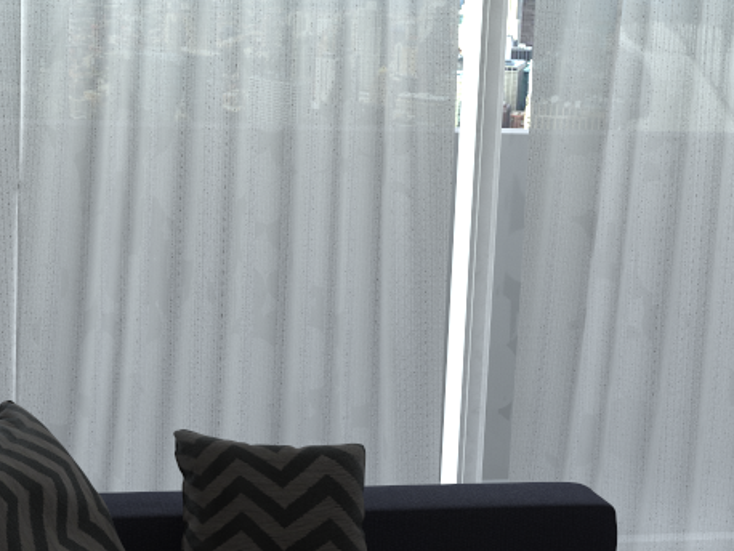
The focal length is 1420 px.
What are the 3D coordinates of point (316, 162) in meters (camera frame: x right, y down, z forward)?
(-0.13, -0.29, 3.61)

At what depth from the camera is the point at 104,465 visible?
3.54 meters

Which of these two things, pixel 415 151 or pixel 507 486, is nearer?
pixel 507 486

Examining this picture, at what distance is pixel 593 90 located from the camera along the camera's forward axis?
368 centimetres

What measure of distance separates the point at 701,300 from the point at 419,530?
47.0 inches

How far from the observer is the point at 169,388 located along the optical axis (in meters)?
3.54

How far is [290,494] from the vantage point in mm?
2913

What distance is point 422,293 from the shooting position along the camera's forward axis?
3.72m

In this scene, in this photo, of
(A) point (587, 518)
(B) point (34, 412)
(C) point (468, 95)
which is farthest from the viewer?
(C) point (468, 95)

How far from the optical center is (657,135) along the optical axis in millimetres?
3802

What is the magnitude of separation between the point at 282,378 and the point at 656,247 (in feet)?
3.42

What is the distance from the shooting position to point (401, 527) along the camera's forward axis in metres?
3.10

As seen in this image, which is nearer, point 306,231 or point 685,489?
point 306,231

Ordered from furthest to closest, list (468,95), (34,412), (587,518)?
(468,95) > (34,412) > (587,518)

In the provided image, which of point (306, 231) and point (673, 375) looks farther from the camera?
point (673, 375)

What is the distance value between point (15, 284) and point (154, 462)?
577 mm

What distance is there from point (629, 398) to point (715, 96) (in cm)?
82

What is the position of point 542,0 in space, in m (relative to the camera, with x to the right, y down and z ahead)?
(0.44, -0.69, 3.63)

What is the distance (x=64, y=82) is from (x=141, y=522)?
1.13 meters

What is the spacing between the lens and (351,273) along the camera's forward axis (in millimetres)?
3688

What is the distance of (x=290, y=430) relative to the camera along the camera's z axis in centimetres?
369

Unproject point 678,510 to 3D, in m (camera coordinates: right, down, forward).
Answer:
(0.83, 0.63, 3.96)

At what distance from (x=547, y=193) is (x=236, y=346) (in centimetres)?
90
